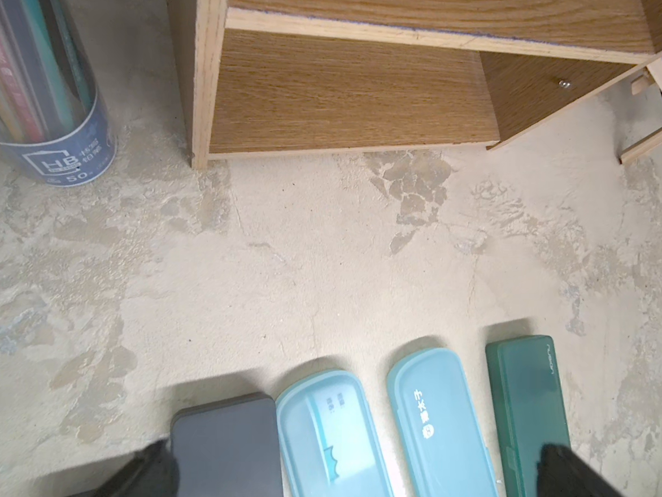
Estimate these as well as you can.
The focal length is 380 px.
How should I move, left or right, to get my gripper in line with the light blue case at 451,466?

Right

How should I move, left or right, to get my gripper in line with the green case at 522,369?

Right

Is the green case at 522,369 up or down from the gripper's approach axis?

Down

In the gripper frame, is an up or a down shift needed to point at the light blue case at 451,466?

Down

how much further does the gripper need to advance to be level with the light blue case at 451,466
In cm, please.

15.1 centimeters

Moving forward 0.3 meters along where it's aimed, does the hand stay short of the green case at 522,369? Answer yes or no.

No

